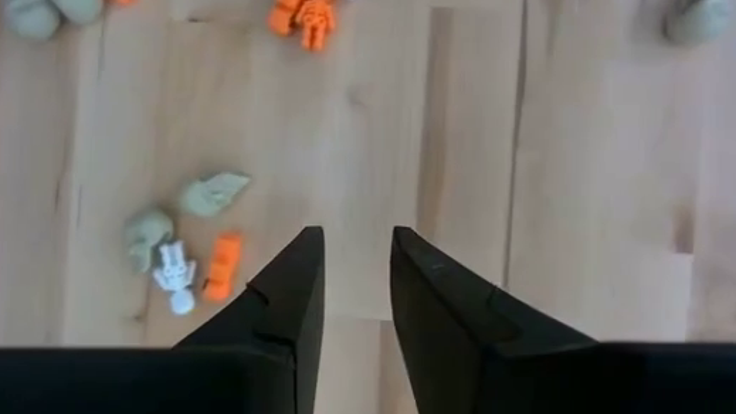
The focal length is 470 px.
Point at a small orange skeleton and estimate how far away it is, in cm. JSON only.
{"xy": [314, 17], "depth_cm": 22.0}
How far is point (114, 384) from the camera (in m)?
0.04
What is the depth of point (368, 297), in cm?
22.8
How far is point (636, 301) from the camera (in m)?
0.22
